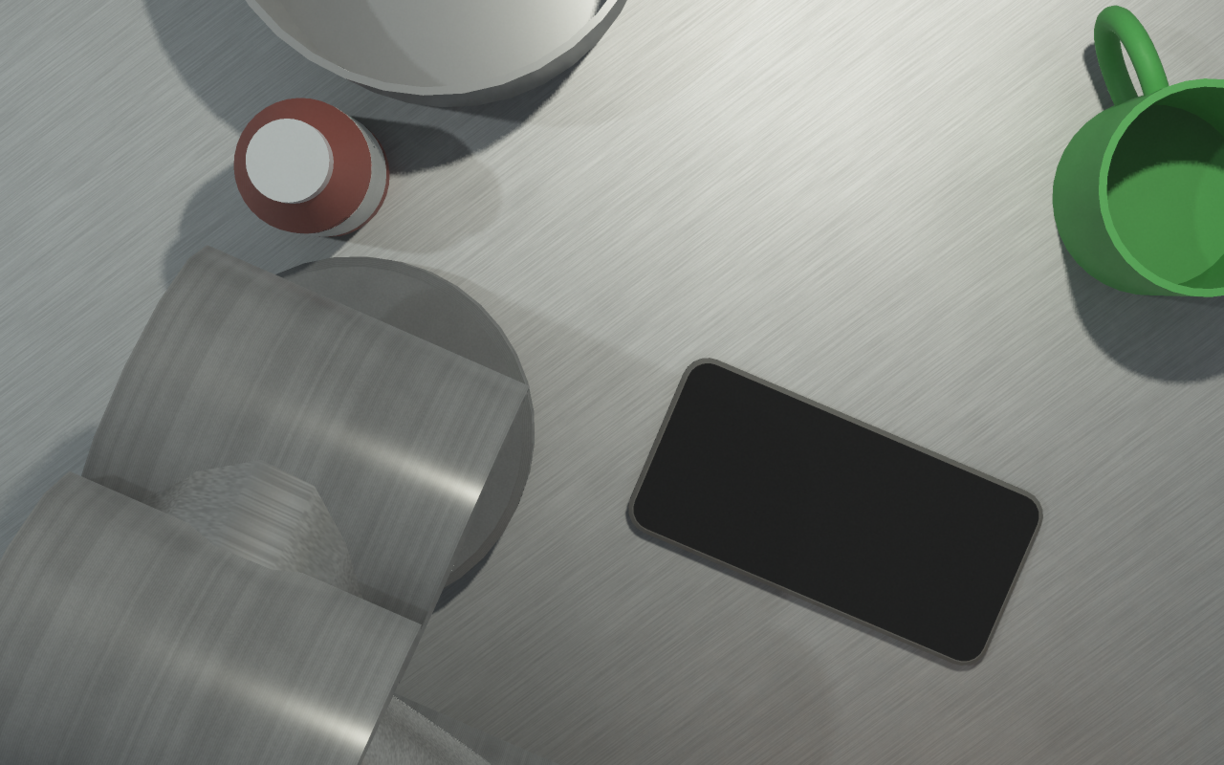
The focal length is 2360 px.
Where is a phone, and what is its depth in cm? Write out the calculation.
Position in the image: (835, 512)
Opposite edges: (657, 436), (1013, 587)
Size in pixels = sqrt((1013 - 657)^2 + (587 - 436)^2) = 387 px
Actual size ≈ 15.8 cm
Distance from the camera = focal length * actual size / size in pixels = 2360 * 15.8 / 387 = 96.4 cm
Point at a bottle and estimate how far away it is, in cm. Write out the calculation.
Position in the image: (311, 168)
Opposite edges: (281, 229), (341, 111)
Size in pixels = sqrt((341 - 281)^2 + (229 - 111)^2) = 132 px
Actual size ≈ 4.9 cm
Distance from the camera = focal length * actual size / size in pixels = 2360 * 4.9 / 132 = 87.6 cm
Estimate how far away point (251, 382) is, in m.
0.738
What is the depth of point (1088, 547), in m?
0.972
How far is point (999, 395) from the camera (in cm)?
96.9
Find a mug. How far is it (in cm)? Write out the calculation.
Position in the image: (1146, 175)
Opposite edges: (1137, 20), (1137, 294)
Size in pixels = 294 - 20 = 274 px
Actual size ≈ 10.5 cm
Distance from the camera = focal length * actual size / size in pixels = 2360 * 10.5 / 274 = 90.4 cm
